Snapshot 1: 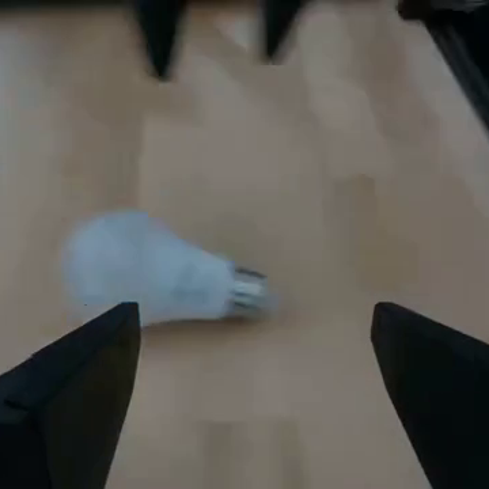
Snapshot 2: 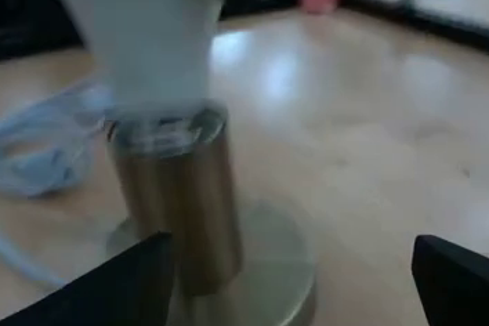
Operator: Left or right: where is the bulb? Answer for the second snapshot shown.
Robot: Left
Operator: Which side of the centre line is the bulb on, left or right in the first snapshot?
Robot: Left
